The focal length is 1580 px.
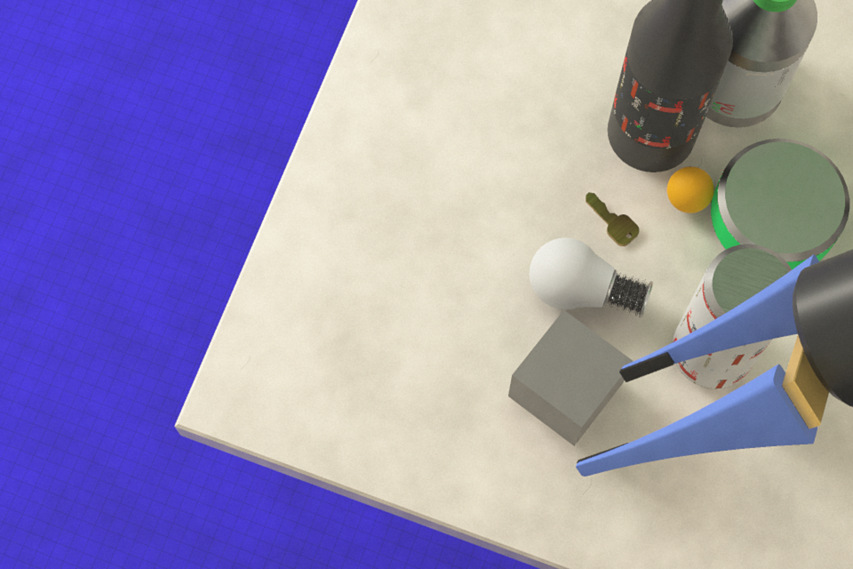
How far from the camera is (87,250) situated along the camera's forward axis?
76.69 inches

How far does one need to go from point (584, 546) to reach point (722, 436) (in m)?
0.32

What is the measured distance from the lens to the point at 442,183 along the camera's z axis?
105.6 cm

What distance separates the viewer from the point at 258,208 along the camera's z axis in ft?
6.44

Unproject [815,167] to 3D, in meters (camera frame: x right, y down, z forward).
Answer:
(0.251, -0.075, 1.021)

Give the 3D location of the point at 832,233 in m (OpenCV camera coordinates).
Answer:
(0.258, -0.033, 1.007)

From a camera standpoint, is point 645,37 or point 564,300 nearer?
point 645,37

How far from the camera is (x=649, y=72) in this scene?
0.93 metres

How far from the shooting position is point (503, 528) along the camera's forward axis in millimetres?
984

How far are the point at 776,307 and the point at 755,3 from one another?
28.3cm

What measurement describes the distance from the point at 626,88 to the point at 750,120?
0.12 m

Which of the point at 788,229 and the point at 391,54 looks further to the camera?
the point at 391,54

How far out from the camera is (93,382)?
1895 millimetres

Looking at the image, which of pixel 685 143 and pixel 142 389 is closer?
pixel 685 143

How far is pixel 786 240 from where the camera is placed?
1.00 meters

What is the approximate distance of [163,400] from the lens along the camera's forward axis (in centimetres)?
188.8

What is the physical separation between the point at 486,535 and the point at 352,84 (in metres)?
0.32
